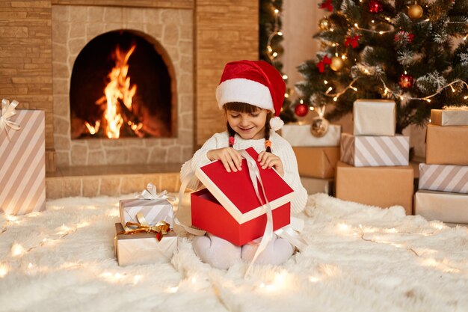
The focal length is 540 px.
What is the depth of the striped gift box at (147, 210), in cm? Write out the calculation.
Edge pixels: (119, 210), (173, 212)
Actual size ≈ 18.1 cm
Size in pixels = √((173 - 119)² + (212 - 210)²) = 54 px
Depth = focal length · actual size / size in pixels = 540 · 18.1 / 54 = 181.0 cm
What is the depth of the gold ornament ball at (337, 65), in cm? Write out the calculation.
Edge pixels: (337, 56), (337, 71)
Actual size ≈ 7.5 cm
Size in pixels = 71 - 56 = 15 px
Depth = focal length · actual size / size in pixels = 540 · 7.5 / 15 = 270.0 cm
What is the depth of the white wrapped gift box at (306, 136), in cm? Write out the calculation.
Edge pixels: (281, 135), (340, 135)
Actual size ≈ 30.2 cm
Size in pixels = 340 - 281 = 59 px
Depth = focal length · actual size / size in pixels = 540 · 30.2 / 59 = 276.4 cm
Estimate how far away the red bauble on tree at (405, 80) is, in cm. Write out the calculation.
Edge pixels: (406, 73), (406, 88)
Actual size ≈ 7.1 cm
Size in pixels = 88 - 73 = 15 px
Depth = focal length · actual size / size in pixels = 540 · 7.1 / 15 = 255.6 cm
